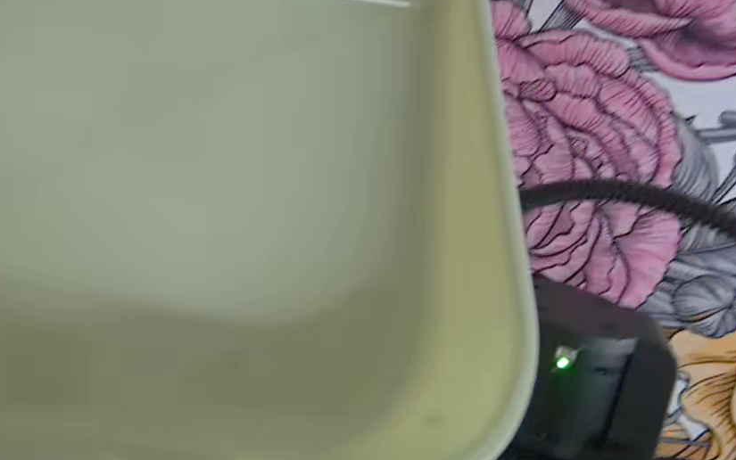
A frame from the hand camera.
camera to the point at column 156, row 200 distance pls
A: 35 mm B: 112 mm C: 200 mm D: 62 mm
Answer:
B
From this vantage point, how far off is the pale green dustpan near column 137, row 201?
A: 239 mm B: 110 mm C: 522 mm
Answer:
B
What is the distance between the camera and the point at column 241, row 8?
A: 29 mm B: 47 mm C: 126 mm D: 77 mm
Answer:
C
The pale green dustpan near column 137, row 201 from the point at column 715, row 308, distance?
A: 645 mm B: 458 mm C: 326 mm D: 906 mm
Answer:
A
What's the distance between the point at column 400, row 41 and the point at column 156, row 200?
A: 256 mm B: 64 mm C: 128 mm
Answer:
B
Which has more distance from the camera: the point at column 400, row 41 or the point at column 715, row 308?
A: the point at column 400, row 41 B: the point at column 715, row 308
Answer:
B
